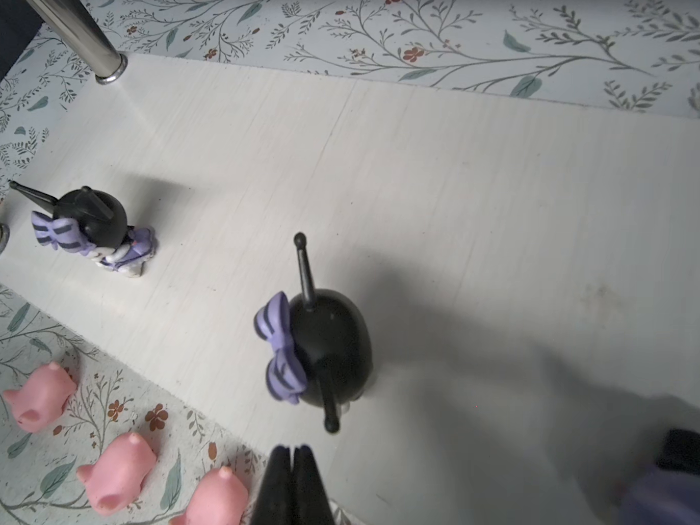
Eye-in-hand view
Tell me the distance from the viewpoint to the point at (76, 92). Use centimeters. 36.6
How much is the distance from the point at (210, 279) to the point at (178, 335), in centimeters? 3.2
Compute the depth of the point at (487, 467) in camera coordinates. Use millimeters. 133
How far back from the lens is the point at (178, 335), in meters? 0.167
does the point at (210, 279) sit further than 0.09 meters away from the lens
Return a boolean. True
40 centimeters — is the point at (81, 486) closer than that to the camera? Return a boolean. True
